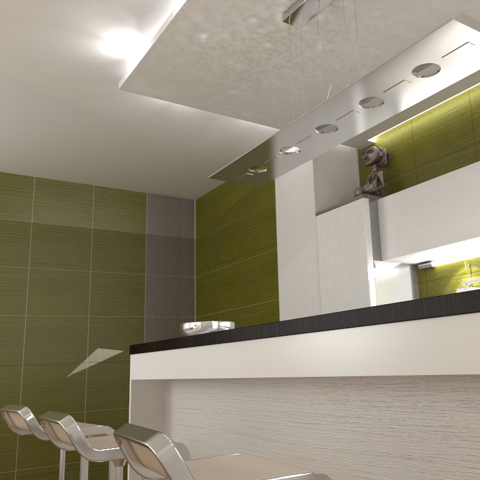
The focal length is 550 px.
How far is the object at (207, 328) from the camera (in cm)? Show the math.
Edges: (180, 330), (234, 323)
True size ≈ 31.7 cm
Size in the image = sqrt((234 - 180)^2 + (330 - 323)^2) = 54 px
Depth = focal length * true size / size in the image = 550 * 31.7 / 54 = 322.9 cm
